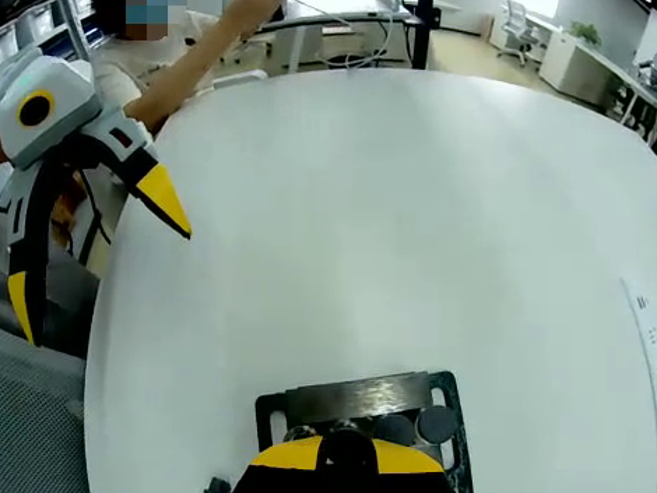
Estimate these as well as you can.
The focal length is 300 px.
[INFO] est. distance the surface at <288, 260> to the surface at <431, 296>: 4.7 in.
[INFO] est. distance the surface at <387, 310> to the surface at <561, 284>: 7.1 in.
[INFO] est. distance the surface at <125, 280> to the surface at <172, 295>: 2.8 in.
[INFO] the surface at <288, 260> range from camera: 9.8 in.
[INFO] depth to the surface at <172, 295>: 9.3 in.
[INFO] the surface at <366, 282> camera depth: 9.2 in.
